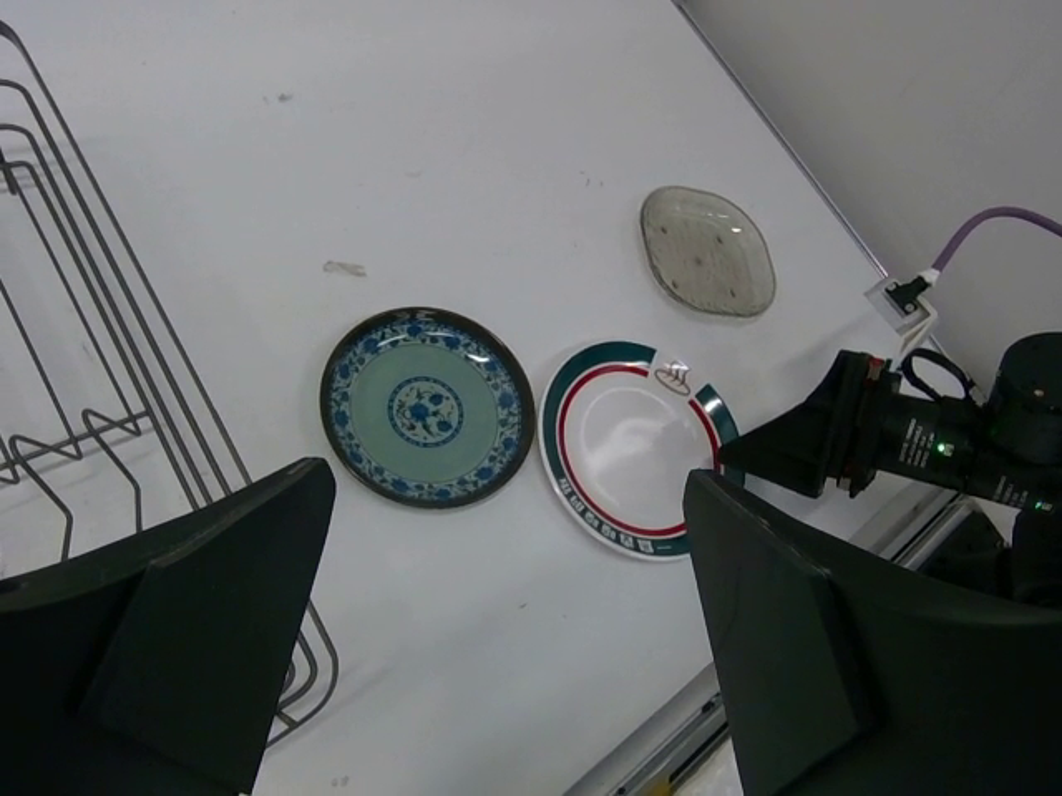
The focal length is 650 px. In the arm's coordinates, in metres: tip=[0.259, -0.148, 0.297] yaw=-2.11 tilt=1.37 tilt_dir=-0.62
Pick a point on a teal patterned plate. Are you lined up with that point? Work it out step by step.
Teal patterned plate: pixel (427, 405)
Where the gripper would land if lowered vertically: (351, 634)
Gap right in the picture: about 0.033 m
Gap up in the picture: about 0.156 m
Picture right, in the arm's axes = (cos(yaw), sin(yaw)) = (cos(-2.11), sin(-2.11)) = (-0.513, -0.858)
Picture up, in the arm's axes = (-sin(yaw), cos(yaw)) = (0.858, -0.513)
Move = gap right * picture right + gap up * picture up = 0.033 * (-0.513, -0.858) + 0.156 * (0.858, -0.513) = (0.117, -0.108) m
Goal = tip + move = (0.259, -0.148) + (0.117, -0.108) = (0.376, -0.256) m
Distance to move = sqrt(0.117^2 + (-0.108)^2) = 0.159 m
Lined up (within 0.02 m)? 0.159 >= 0.02, so no
